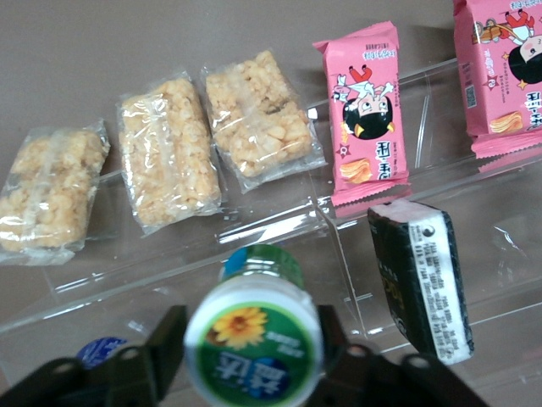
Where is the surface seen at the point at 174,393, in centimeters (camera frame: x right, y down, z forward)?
(-8.2, 15.4, 26.3)

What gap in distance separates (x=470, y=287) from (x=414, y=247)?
194 millimetres

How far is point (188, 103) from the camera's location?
0.249m

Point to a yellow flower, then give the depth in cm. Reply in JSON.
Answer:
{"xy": [240, 326], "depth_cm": 11.9}

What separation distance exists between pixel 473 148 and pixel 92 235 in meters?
0.320

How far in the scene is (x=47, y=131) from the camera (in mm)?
268

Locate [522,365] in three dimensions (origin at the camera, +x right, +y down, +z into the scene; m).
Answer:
(0.234, 0.152, 0.305)

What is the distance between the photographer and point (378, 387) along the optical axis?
0.306ft

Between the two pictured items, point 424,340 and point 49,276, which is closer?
point 424,340

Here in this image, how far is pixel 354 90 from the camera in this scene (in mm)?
218

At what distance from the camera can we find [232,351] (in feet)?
0.395

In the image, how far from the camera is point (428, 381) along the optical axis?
88 millimetres

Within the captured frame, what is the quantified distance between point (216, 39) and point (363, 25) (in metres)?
0.126

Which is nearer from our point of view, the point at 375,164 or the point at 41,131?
the point at 375,164

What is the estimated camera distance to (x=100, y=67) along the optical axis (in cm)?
27.8

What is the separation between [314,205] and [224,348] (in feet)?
0.590

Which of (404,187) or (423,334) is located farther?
(404,187)

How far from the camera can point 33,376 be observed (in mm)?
95
